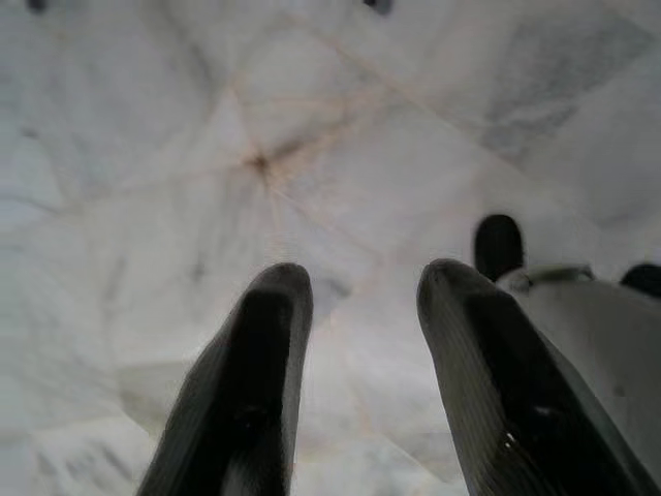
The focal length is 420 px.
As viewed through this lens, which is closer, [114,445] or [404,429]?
[404,429]

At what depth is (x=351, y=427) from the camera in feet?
2.361

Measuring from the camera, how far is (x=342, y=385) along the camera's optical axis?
71.6cm

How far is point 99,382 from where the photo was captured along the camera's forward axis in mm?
855

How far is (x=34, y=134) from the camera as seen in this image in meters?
0.858

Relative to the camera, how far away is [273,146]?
2.329ft

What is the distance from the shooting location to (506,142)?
641mm

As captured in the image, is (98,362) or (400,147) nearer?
(400,147)

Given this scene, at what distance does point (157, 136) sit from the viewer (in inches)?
31.36

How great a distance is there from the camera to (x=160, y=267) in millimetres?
799

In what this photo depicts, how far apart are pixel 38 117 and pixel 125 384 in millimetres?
576

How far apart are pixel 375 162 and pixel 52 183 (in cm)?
66.7

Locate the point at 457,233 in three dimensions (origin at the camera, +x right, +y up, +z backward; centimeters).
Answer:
(19.5, 2.5, -66.1)

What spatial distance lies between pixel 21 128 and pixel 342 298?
0.756 metres

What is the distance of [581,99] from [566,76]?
4.1 centimetres

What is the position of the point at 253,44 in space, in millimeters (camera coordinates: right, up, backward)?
(-137, 349, -716)

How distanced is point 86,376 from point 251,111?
636 mm

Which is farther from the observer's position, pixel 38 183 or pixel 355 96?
pixel 38 183

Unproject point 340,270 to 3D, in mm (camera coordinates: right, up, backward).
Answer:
(12, -36, -700)

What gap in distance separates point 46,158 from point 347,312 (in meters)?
0.693

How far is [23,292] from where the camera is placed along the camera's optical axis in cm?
87.6
